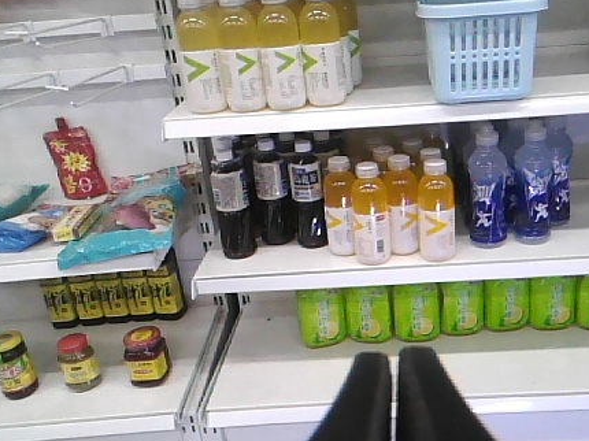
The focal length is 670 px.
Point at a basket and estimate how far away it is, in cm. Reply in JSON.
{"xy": [478, 29], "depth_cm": 102.6}
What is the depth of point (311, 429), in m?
1.319
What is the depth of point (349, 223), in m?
1.246
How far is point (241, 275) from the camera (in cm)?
124.9
